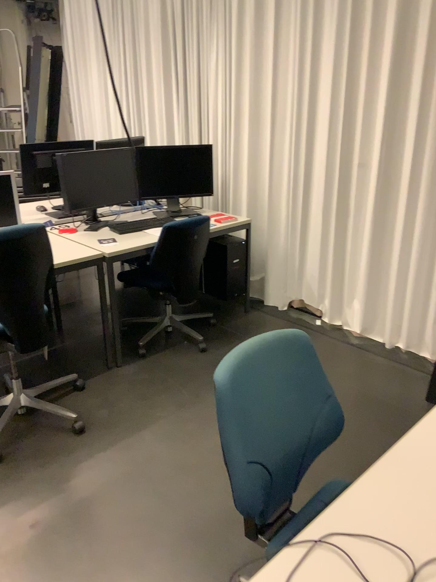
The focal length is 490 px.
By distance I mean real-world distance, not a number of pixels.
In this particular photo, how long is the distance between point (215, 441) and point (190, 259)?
1131 millimetres

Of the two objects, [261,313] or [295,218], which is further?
[261,313]

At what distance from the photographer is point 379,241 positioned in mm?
2984

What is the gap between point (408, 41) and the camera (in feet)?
8.38

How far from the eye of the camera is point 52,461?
7.11 ft

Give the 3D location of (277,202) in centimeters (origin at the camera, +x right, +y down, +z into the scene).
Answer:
(44, -60, 355)

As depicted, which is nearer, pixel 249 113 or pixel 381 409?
pixel 381 409

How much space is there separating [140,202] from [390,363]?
6.45ft

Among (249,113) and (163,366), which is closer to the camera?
(163,366)

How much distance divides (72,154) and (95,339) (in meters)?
1.23

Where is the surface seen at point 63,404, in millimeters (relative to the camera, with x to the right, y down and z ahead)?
(-813, 635, 2570)

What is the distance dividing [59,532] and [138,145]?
2467 mm

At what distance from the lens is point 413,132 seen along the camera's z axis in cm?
267

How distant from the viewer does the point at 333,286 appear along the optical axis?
3328 millimetres

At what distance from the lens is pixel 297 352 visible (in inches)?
49.6

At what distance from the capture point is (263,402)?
116 centimetres

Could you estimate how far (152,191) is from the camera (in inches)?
136

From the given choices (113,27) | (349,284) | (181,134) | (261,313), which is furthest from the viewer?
(113,27)

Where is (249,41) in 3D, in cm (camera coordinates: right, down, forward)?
(23, -167, 334)

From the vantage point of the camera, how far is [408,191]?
109 inches

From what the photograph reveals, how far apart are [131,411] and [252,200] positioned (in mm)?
1910

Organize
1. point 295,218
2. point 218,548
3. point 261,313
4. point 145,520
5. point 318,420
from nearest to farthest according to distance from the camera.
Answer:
point 318,420
point 218,548
point 145,520
point 295,218
point 261,313

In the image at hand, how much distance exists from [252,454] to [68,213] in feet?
8.85
